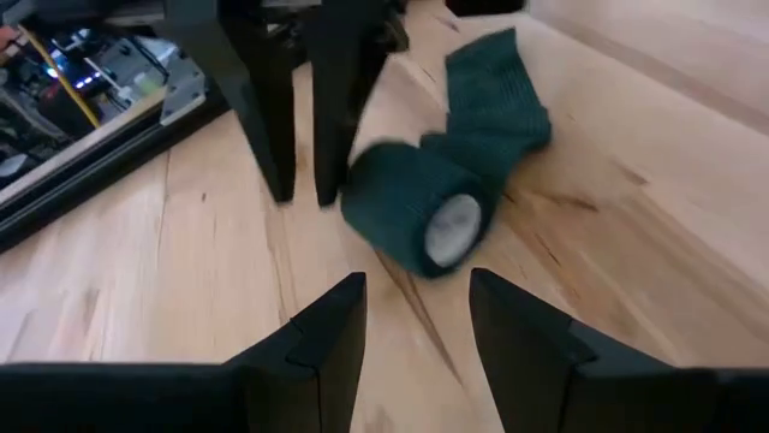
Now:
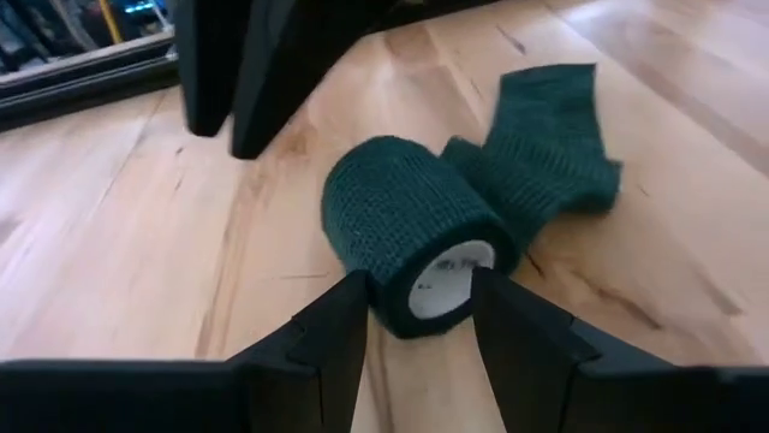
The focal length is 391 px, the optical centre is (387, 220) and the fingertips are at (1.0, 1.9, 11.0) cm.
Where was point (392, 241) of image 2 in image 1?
[400, 218]
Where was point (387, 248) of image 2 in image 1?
[397, 224]
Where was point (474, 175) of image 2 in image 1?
[446, 149]
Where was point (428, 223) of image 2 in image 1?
[422, 198]
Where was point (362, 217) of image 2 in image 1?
[373, 207]
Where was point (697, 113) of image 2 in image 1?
[599, 43]
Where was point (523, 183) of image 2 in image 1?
[484, 144]
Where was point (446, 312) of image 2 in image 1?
[456, 255]
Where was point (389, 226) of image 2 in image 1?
[395, 209]
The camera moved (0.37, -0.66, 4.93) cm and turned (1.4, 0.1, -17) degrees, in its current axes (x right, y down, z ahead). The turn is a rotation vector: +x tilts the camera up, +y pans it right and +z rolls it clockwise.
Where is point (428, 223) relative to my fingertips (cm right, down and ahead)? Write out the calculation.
Same point in image 1: (422, 198)
Lens distortion: small
Corrected for the turn = (422, 198) rotated by (-1.4, -0.1, 17) degrees = (425, 219)
Parallax in y = 219 - 223 = -4 px, too small to triangulate
Depth ≈ 10.9 cm
Right of the camera = (x - centre x) · depth / focal length = (428 - 387) · 10.9 / 391 = 1.1 cm
Down from the camera = (y - centre y) · depth / focal length = (223 - 220) · 10.9 / 391 = 0.1 cm
Offset = (right, down, depth) - fingertips = (1.1, 0.1, 10.9) - (1.0, 1.9, 11.0) = (0.1, -1.8, -0.1) cm
Between the fingers? maybe
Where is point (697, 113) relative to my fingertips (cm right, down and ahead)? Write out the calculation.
Same point in image 1: (599, 43)
Lens distortion: small
Corrected for the turn = (599, 43) rotated by (-1.4, -0.1, 17) degrees = (637, 123)
Parallax in x = 637 - 697 = -60 px
Pixels from centre = 637 - 387 = 250 px
Depth = (focal length · move right - pixels from centre · move ahead) / parallax = (391 · 0.37 - 250 · 4.93) / (-60) = (144.67 - 1232.5) / (-60) = -1087.83 / (-60) = 18.1 cm
Right of the camera ≈ 14.6 cm
Down from the camera ≈ -5.0 cm
Offset = (right, down, depth) - fingertips = (14.6, -5.0, 18.1) - (1.0, 1.9, 11.0) = (13.6, -6.9, 7.1) cm
Between the fingers? no
